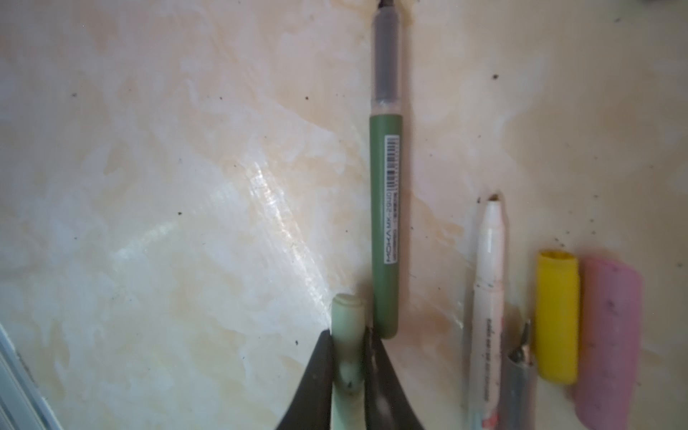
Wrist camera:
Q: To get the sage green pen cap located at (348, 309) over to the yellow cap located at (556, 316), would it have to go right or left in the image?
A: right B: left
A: A
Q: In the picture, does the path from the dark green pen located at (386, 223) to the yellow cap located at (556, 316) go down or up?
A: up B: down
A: B
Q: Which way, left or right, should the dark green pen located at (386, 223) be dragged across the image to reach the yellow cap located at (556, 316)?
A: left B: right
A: B
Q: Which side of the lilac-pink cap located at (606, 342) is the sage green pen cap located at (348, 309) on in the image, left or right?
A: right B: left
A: B
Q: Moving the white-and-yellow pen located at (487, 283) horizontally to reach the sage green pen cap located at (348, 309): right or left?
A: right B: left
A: B
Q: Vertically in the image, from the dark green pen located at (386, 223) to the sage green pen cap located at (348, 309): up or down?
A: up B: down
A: B
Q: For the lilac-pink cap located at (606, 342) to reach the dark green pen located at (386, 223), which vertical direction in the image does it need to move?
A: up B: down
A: A
